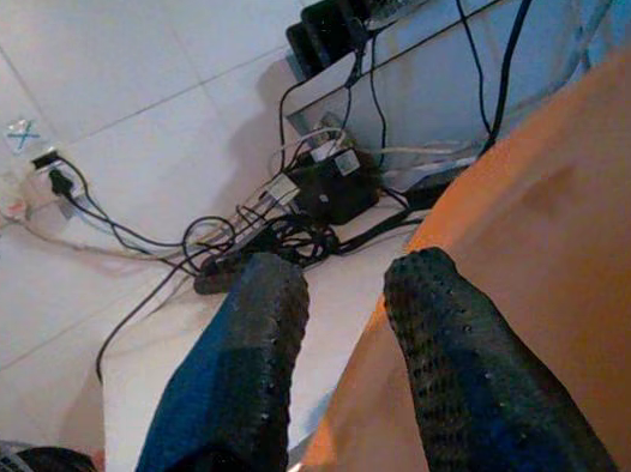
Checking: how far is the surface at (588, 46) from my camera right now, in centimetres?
40.9 centimetres.
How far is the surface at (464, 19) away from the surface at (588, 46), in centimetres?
13.2 centimetres.
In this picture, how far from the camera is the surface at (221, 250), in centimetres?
82.8 centimetres.
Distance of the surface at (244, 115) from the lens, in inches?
35.0 inches.
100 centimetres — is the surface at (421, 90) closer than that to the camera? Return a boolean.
True
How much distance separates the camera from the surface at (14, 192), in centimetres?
74.8 centimetres.
